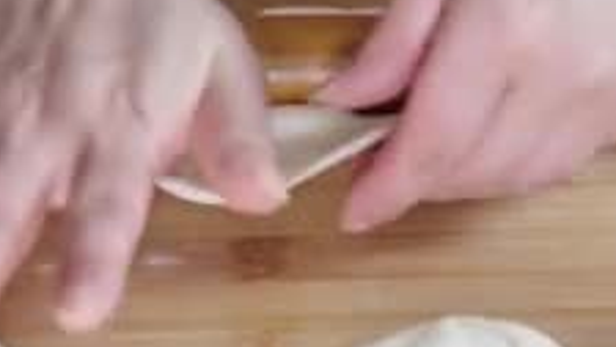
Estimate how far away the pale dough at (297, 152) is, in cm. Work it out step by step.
Edge pixels: (157, 186), (396, 117)
Physical span ≈ 11.2 cm
Apparent span = sqrt((396 - 157)^2 + (186 - 117)^2) = 249 px
Focal length ≈ 2060 px
Depth = focal length * physical span / apparent span = 2060 * 11.2 / 249 = 92.7 cm
